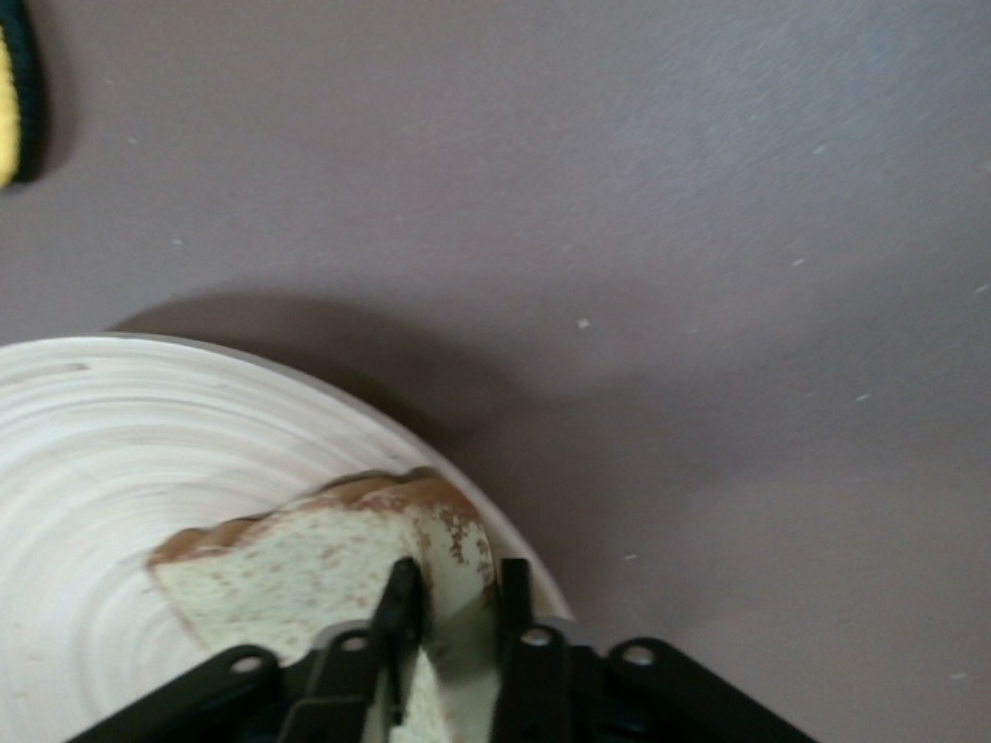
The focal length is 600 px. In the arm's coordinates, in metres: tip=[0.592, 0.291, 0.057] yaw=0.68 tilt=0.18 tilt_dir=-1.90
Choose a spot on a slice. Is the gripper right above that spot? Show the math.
Slice: at (270, 579)
Spot straight below the gripper: (459, 592)
Gap right in the picture ~ -0.061 m
Gap up in the picture ~ -0.007 m (measured parallel to the ground, though from here the point appears above the landing spot)
Picture right, in the arm's axes = (cos(yaw), sin(yaw)) = (cos(0.68), sin(0.68)) = (0.778, 0.629)
Picture up, in the arm's axes = (-sin(yaw), cos(yaw)) = (-0.629, 0.778)
Move = gap right * picture right + gap up * picture up = -0.061 * (0.778, 0.629) + (-0.007) * (-0.629, 0.778) = (-0.043, -0.044) m
New position = tip + move = (0.592, 0.291) + (-0.043, -0.044) = (0.549, 0.247) m
Distance to move = sqrt((-0.043)**2 + (-0.044)**2) = 0.062 m
Lined up (within 0.02 m)? 0.062 >= 0.02, so no
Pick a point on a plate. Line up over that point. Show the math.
Plate: at (140, 440)
Spot straight below the gripper: (459, 592)
Gap right in the picture ~ -0.117 m
Gap up in the picture ~ 0.029 m
Picture right, in the arm's axes = (cos(yaw), sin(yaw)) = (cos(0.68), sin(0.68)) = (0.778, 0.629)
Picture up, in the arm's axes = (-sin(yaw), cos(yaw)) = (-0.629, 0.778)
Move = gap right * picture right + gap up * picture up = -0.117 * (0.778, 0.629) + 0.029 * (-0.629, 0.778) = (-0.109, -0.051) m
New position = tip + move = (0.592, 0.291) + (-0.109, -0.051) = (0.483, 0.240) m
Distance to move = sqrt((-0.109)**2 + (-0.051)**2) = 0.120 m
Lined up before moving (within 0.02 m)? 0.120 >= 0.02, so no
